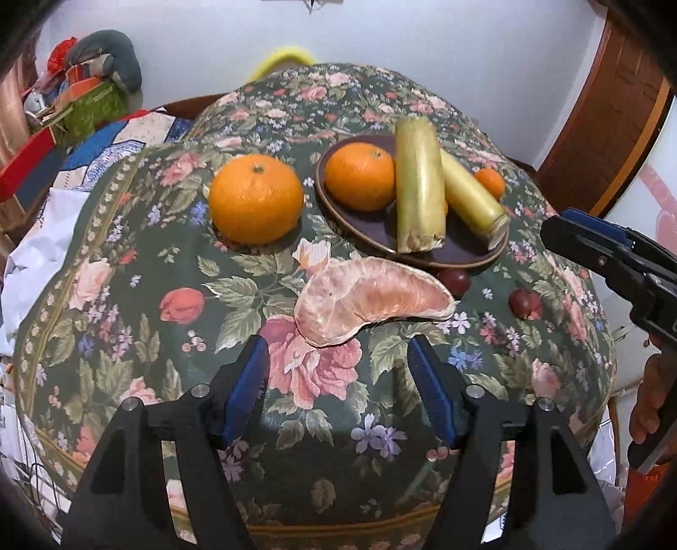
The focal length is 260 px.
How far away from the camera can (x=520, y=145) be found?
61.91 inches

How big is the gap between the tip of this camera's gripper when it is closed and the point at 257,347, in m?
0.044

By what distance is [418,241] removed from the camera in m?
0.154

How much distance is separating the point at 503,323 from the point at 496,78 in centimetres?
185.0

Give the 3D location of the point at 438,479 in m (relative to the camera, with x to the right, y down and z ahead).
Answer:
(0.051, 0.106, 0.094)

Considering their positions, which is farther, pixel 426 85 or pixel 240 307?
pixel 426 85

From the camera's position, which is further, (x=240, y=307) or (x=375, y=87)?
(x=375, y=87)

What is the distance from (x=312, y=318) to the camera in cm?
14.0

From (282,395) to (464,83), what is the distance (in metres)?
1.832

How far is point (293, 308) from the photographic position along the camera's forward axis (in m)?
0.152

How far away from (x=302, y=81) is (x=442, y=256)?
0.528 metres

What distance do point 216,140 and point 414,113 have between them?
42.4cm

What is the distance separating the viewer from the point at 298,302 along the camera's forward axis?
0.472ft

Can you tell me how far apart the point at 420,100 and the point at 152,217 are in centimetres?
61.6

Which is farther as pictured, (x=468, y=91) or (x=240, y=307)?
(x=468, y=91)

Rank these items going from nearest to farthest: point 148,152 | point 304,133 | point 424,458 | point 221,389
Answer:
point 221,389 → point 424,458 → point 148,152 → point 304,133

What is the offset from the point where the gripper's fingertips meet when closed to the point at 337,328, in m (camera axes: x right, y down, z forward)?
(-0.001, -0.005, 0.009)

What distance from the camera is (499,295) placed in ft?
0.589

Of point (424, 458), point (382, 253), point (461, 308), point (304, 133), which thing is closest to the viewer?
point (424, 458)

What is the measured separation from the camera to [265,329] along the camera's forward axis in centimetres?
13.6

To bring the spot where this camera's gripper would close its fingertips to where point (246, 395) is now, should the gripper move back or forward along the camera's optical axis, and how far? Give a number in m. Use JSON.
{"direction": "back", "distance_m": 0.049}

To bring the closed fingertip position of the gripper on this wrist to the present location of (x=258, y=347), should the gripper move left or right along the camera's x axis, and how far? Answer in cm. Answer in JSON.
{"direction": "left", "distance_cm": 3.4}

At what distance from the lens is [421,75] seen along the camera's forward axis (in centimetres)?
114.3

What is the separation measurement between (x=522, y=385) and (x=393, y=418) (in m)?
0.096

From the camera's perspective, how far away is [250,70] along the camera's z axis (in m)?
1.005

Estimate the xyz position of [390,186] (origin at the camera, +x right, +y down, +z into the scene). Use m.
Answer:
(0.039, -0.065, 0.187)

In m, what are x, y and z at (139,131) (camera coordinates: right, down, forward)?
(-0.641, -0.454, 0.555)
